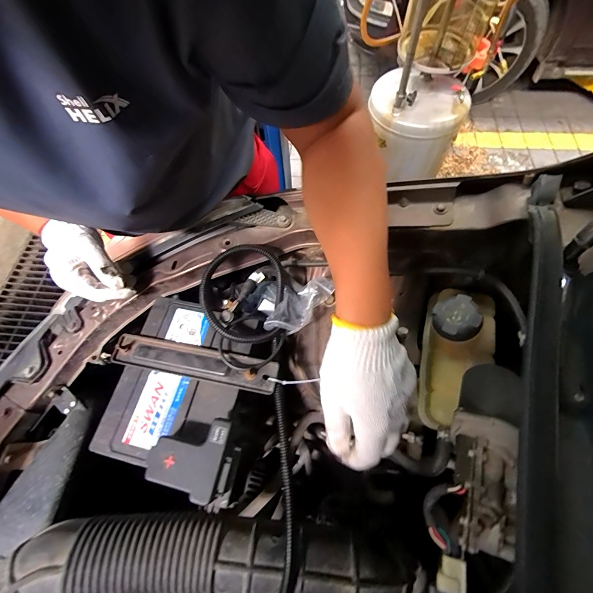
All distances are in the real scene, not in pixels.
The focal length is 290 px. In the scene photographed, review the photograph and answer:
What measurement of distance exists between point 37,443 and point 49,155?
0.497 m

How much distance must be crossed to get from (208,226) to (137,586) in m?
0.442

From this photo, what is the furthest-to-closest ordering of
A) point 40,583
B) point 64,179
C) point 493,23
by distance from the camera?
point 493,23 > point 40,583 > point 64,179

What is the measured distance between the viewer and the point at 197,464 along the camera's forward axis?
315 mm

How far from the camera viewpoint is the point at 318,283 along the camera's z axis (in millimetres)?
454

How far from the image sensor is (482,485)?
23.0cm

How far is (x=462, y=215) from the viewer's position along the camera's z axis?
370 mm

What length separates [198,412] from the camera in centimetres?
37.0

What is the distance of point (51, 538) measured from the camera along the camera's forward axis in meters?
0.321

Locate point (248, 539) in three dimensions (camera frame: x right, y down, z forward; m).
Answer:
(-0.054, 0.271, 0.326)

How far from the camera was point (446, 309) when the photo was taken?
37.9cm

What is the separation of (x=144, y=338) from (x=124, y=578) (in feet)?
0.852

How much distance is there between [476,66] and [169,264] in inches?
49.35

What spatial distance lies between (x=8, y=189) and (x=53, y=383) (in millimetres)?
358

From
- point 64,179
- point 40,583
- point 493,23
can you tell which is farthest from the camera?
point 493,23

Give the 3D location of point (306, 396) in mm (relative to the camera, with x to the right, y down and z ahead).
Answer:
(15, 160, 469)

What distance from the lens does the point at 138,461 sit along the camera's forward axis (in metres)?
0.353

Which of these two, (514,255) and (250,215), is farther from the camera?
(250,215)

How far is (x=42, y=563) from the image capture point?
0.995 feet

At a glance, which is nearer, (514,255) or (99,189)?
(99,189)

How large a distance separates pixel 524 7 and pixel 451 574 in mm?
2527

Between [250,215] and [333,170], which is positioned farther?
[250,215]

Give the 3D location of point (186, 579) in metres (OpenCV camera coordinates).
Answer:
(-0.115, 0.295, 0.306)
